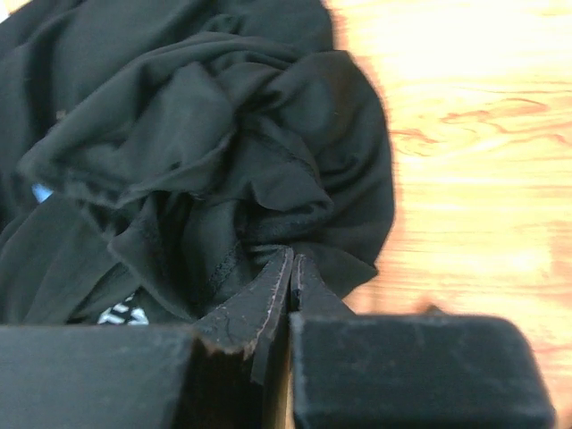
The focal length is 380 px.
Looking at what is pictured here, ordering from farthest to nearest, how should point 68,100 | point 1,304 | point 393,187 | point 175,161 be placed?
point 68,100 → point 1,304 → point 393,187 → point 175,161

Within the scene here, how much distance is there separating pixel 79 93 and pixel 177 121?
0.104 metres

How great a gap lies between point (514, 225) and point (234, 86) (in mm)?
165

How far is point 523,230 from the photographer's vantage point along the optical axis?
0.195 m

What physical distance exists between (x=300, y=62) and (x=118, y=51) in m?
0.124

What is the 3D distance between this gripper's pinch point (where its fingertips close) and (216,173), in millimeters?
72

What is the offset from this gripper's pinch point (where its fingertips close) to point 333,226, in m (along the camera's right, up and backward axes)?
(0.024, 0.010, -0.063)

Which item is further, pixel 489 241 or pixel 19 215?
pixel 19 215

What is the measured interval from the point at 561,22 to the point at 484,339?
0.243m

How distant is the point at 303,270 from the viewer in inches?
4.66

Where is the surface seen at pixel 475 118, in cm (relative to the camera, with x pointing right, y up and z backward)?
(10.6, 5.4, -20.8)

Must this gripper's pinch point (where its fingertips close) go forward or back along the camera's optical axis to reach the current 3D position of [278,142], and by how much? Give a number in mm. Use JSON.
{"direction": "forward", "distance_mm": 53}

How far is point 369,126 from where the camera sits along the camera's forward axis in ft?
0.705

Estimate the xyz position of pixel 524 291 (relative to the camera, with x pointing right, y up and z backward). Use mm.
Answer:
(124, -40, -191)

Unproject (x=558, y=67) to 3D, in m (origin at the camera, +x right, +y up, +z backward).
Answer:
(0.148, 0.080, -0.197)

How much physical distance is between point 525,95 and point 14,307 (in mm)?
317

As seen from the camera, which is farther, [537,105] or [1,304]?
[1,304]

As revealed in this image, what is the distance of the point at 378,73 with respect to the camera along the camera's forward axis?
22.7 cm

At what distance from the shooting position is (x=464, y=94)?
211mm

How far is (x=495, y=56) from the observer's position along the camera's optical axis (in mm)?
208

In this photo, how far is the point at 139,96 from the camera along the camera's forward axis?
20.1 centimetres

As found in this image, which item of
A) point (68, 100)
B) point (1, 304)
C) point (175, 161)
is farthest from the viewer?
point (68, 100)

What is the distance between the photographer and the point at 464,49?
0.700 ft

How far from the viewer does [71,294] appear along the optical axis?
213 mm

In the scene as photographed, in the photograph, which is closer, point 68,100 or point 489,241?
point 489,241

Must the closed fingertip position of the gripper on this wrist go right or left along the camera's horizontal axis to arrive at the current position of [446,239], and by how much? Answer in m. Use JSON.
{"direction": "right", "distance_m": 0.085}

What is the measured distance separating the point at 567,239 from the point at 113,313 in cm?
24.7
